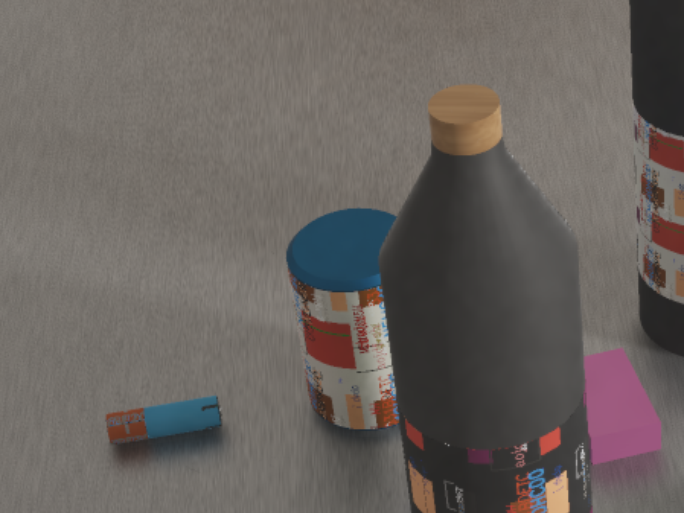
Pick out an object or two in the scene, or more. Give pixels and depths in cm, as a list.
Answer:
- bottle [491,393]: 87.7 cm

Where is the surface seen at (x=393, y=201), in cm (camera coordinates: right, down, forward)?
(3.4, -3.6, 132.3)

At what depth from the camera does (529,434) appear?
89.6 centimetres

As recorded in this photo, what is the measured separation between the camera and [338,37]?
149.7cm

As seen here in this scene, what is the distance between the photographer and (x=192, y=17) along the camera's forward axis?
154.5 cm

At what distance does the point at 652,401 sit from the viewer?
3.739 feet

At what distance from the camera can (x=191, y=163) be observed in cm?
138.6

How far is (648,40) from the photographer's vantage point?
1.054 meters

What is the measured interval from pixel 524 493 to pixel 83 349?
40.6cm

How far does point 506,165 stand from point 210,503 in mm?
350

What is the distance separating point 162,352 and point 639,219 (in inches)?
11.86

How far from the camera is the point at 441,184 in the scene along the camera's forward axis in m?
0.847

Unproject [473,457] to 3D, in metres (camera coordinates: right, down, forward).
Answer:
(0.059, 0.090, 0.902)

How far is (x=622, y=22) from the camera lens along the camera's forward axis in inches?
57.77
